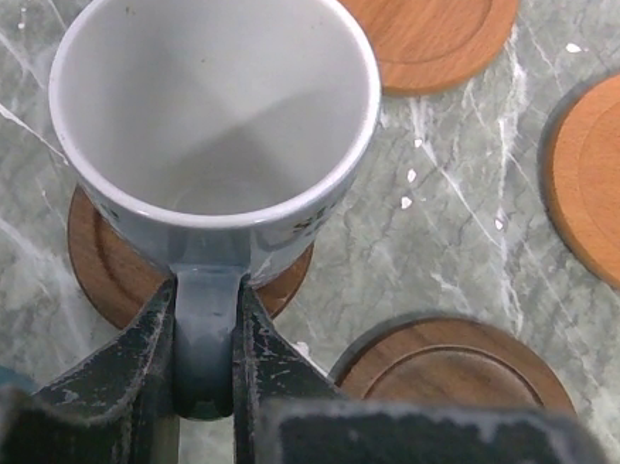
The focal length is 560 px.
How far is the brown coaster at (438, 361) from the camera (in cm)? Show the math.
True span ≈ 6.8 cm
Edge pixels: (352, 356), (547, 367)
Apparent span = √((547 - 352)² + (367 - 356)²) = 195 px
Distance = focal length · true span / apparent span = 560 · 6.8 / 195 = 19.5 cm
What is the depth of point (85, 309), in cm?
20.4
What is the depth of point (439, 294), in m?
0.202
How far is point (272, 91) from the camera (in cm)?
14.7
